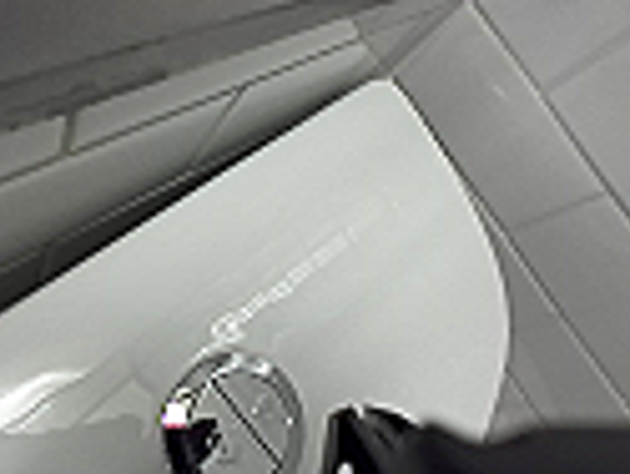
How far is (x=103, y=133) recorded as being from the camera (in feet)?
0.473

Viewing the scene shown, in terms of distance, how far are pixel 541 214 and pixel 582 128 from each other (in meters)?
0.065

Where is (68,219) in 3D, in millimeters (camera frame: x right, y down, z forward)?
(-107, -8, 188)

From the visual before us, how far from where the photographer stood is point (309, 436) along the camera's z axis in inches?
7.65

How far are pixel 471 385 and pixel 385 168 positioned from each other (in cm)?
13.3

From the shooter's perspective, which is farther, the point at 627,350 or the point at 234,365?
the point at 627,350

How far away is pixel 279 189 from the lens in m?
0.237

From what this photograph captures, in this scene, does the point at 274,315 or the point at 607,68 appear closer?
the point at 274,315

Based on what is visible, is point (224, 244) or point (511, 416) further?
point (511, 416)

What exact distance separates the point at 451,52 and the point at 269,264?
21.7 centimetres

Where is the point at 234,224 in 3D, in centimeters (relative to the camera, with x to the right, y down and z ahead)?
(-3.9, -0.6, 21.5)

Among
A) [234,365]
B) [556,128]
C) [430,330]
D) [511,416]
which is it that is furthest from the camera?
[511,416]

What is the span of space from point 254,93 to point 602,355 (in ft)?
1.077

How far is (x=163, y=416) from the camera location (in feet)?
0.555

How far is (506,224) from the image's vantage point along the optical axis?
0.361 meters

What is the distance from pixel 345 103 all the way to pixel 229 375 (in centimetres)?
18.0

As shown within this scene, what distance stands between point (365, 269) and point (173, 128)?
0.399 ft

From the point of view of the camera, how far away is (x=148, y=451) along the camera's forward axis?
163 mm

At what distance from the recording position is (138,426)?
6.46 inches

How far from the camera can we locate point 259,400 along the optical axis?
0.190 meters

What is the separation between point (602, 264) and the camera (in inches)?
13.03

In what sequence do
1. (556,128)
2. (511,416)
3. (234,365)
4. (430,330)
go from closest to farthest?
(234,365) → (430,330) → (556,128) → (511,416)

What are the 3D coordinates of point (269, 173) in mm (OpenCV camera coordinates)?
(-24, -33, 237)
